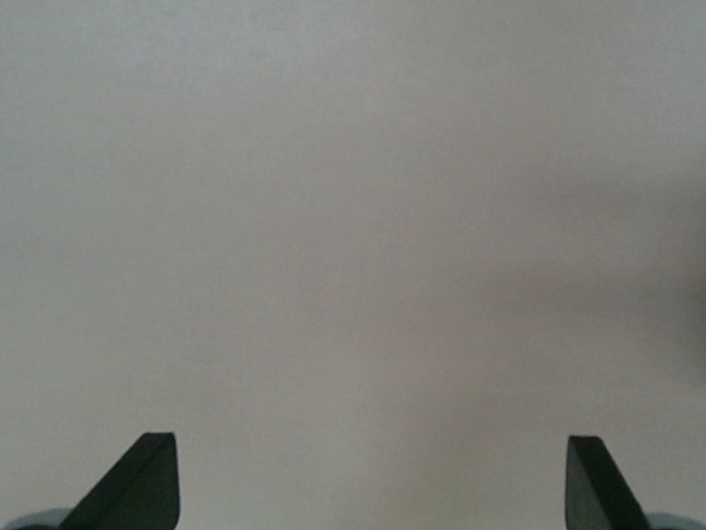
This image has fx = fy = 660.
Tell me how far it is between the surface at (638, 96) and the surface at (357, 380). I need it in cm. 39.6 cm
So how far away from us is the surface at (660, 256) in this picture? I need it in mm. 622 mm
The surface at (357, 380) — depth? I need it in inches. 27.4 in
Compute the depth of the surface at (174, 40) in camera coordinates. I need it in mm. 631 mm
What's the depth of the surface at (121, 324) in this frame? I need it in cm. 71.4 cm
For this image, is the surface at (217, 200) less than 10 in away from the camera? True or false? False
